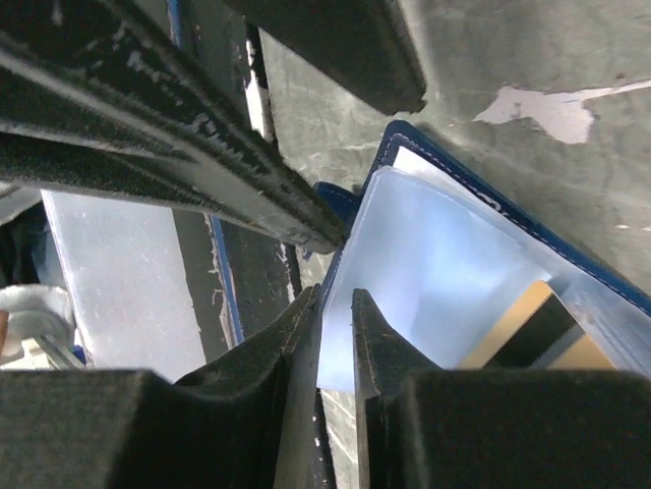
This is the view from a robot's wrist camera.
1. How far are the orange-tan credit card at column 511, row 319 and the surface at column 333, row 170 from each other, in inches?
They're about 3.7 in apart.
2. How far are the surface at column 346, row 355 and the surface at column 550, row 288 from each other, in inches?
They're about 3.3 in apart.
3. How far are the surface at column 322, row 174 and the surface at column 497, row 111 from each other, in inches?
They're about 3.3 in apart.
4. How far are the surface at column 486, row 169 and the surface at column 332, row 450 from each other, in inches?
They're about 6.8 in apart.
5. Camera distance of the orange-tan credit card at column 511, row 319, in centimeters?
12.3 cm.
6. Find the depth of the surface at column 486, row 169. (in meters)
It's roughly 0.133 m from the lens.
